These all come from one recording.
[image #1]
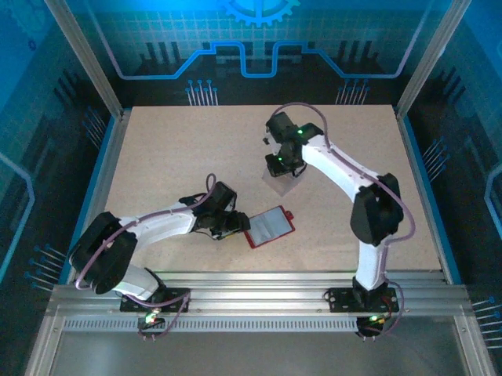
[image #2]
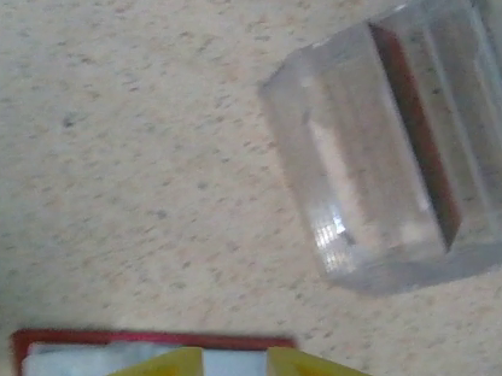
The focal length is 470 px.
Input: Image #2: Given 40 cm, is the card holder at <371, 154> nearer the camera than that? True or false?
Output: True.
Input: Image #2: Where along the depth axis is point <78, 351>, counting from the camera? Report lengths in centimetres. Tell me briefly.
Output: Judging by eye, point <78, 351> is 25.0 cm from the camera.
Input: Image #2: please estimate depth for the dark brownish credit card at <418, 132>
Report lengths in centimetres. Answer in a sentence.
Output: The dark brownish credit card at <418, 132> has a depth from the camera of 22.6 cm.
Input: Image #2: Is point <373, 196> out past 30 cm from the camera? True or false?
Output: False.
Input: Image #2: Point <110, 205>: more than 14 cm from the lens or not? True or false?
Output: True.
